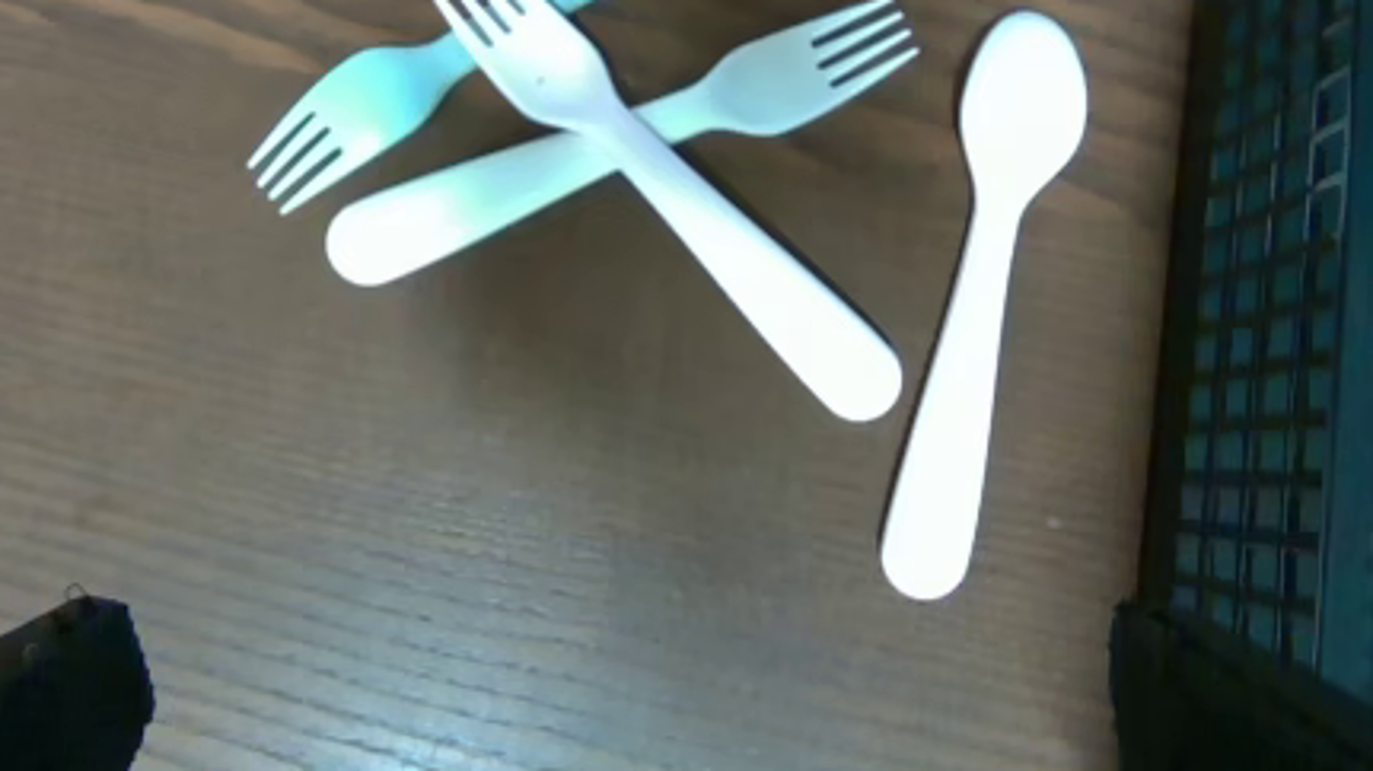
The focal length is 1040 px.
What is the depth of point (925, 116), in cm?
28.1
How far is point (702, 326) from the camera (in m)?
0.270
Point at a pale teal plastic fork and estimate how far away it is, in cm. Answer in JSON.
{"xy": [377, 93], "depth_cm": 26.7}
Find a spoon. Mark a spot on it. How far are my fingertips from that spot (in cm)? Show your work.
Where the fingertips would meet: at (604, 657), depth ~ 9.5 cm
Spoon: at (1030, 87), depth ~ 28.0 cm
Forward = object depth - fingertip depth = 28.0 - 9.5 = 18.5 cm
Right of the fingertips ~ 11.4 cm
Down from the fingertips ~ -8.9 cm
Straight-line distance = sqrt(forward**2 + right**2 + down**2) = sqrt(18.5**2 + 11.4**2 + (-8.9)**2) = 23.5 cm
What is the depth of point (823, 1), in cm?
28.5
